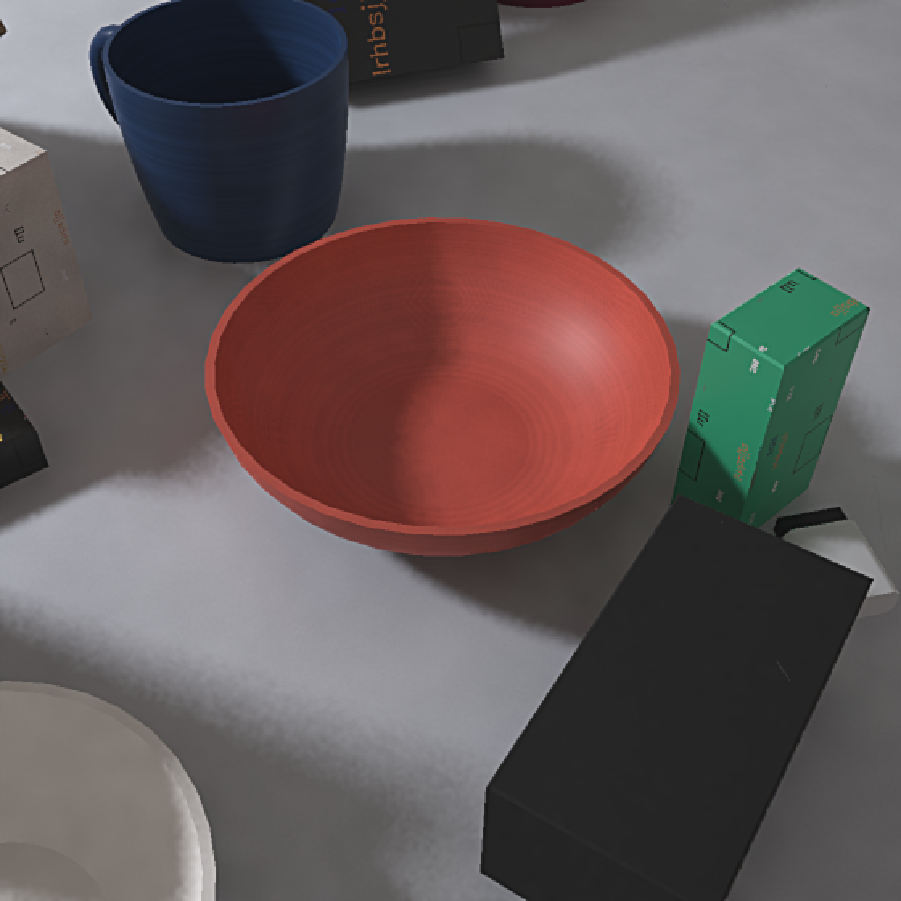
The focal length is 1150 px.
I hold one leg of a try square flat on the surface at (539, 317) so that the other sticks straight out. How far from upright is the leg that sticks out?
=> 48°
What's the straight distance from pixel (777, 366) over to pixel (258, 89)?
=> 29.6 centimeters
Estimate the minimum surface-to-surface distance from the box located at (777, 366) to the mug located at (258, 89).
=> 19.0 centimeters
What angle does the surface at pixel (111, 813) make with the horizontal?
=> 46°
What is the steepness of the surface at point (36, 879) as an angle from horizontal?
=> 0°
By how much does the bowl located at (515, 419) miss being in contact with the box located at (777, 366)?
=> 0.5 centimeters
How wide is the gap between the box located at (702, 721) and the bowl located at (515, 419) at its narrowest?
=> 1.6 centimeters
